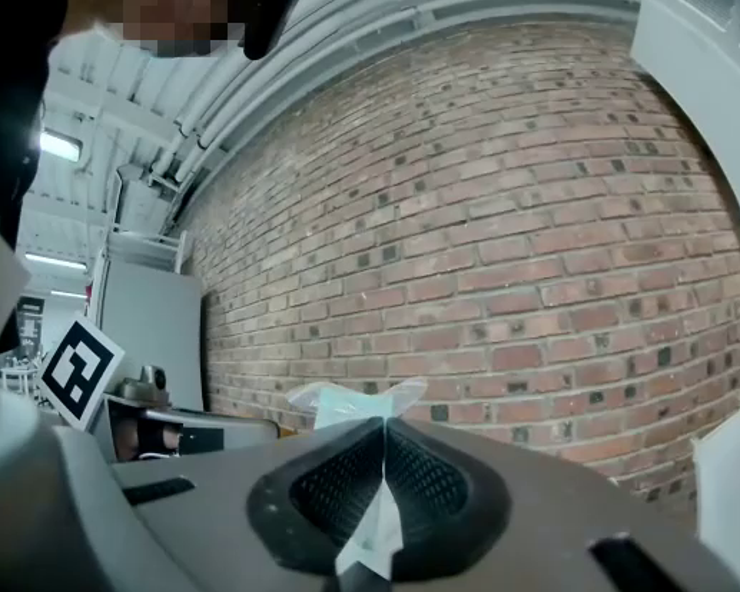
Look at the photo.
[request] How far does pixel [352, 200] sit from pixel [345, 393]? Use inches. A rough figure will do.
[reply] 26 in or so.
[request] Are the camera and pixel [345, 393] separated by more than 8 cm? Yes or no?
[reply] Yes.
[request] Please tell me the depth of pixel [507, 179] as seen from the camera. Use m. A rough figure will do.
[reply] I'd estimate 0.44 m.
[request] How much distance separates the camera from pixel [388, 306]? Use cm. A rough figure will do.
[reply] It's about 55 cm away.
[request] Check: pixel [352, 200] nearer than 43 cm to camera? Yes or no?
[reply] No.
